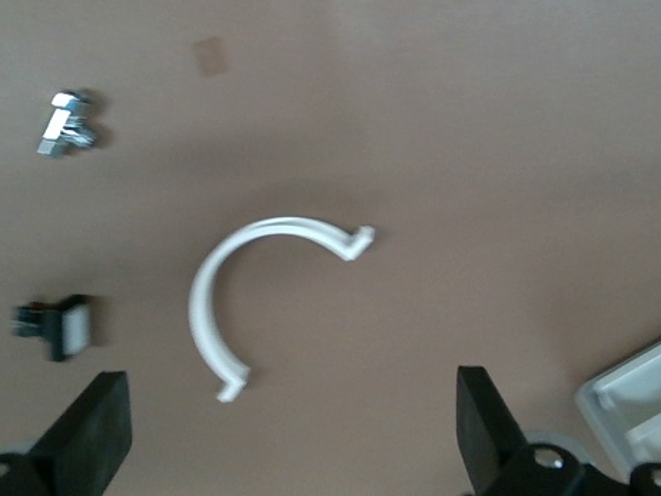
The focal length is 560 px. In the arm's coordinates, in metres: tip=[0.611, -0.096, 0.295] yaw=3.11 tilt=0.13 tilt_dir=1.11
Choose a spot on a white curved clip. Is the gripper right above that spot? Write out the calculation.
White curved clip: pixel (344, 243)
Spot straight below the gripper: (337, 170)
Error right in the image ≈ 0.005 m
Error up in the image ≈ -0.060 m
Image right, in the arm's axes = (cos(yaw), sin(yaw)) = (cos(3.11), sin(3.11)) = (-1.000, 0.032)
Image up, in the arm's axes = (-sin(yaw), cos(yaw)) = (-0.032, -1.000)
Move = error right · image right + error up · image up = 0.005 · (-1.000, 0.032) + (-0.060) · (-0.032, -1.000) = (-0.003, 0.060) m
Goal = tip + move = (0.611, -0.096) + (-0.003, 0.060) = (0.608, -0.036) m
Distance to move = √((-0.003)² + 0.060²) = 0.060 m
Lined up (within 0.02 m)? 0.060 ≥ 0.02, so no
